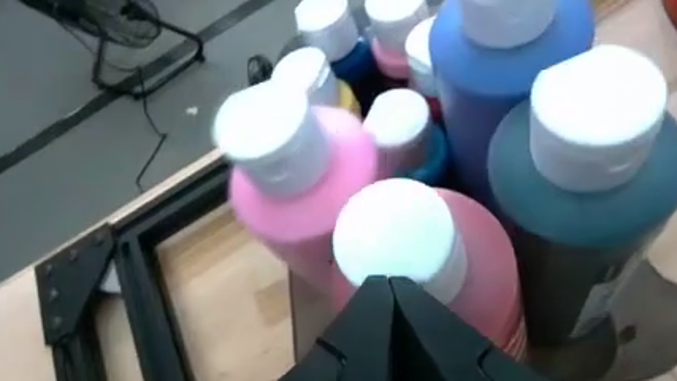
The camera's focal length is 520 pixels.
Which one is less deep in the scene, point <524, 83> or point <241, 335>? Tell me briefly. That's point <524, 83>.
Need depth of the bottles near <590, 202> from the camera. Round it. Tell me briefly. Roughly 5 in from the viewpoint.
Which is closer: point <370, 173>, point <81, 143>? Tell me briefly. Point <370, 173> is closer.
What's the distance from my viewpoint to point <76, 62>? Round it. Tell me briefly. The camera is 71 in from point <76, 62>.
How far does point <495, 324> lie from the point of view of this shot? Round it. Tell me briefly. Roughly 5 in.
please estimate depth for point <121, 134>
Round it. Tell me briefly. Close to 63 in.
What is the true 3D distance from point <241, 335> to the bottles near <590, 202>? Round it. Tell me briefly. ~8 in
